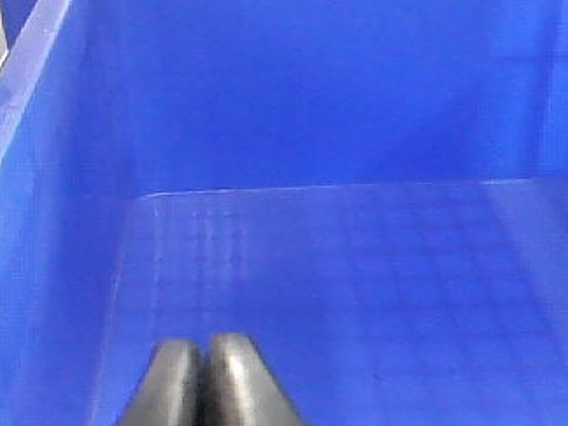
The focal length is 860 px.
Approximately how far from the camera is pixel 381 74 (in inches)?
19.61

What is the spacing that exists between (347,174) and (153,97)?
5.09 inches

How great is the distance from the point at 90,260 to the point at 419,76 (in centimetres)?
22.2

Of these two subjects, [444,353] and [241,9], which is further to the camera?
[241,9]

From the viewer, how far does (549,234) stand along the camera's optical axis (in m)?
0.498

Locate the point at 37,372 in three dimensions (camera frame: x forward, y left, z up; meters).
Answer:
(0.294, 0.085, -0.055)

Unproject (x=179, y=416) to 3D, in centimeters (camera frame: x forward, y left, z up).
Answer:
(9.5, 1.1, -2.2)

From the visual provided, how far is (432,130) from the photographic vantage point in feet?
1.708

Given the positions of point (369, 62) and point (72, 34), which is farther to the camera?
point (369, 62)

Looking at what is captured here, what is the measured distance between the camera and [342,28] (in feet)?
1.580

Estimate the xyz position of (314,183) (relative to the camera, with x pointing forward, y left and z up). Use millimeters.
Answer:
(536, -19, 18)

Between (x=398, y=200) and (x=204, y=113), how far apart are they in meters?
0.129

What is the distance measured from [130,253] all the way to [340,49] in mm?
165

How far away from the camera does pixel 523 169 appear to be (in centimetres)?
53.9

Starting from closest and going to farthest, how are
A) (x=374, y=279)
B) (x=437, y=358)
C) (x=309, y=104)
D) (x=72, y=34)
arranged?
(x=72, y=34), (x=437, y=358), (x=374, y=279), (x=309, y=104)

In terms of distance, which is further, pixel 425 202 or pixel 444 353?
pixel 425 202

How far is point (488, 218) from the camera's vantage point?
1.676 ft

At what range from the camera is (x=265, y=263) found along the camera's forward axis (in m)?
0.472

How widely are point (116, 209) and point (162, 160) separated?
0.057 metres

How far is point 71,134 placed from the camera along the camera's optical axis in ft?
1.184

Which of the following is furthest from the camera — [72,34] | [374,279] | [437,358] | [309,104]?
[309,104]

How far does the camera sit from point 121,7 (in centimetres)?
45.8

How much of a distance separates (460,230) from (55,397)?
26.7 centimetres
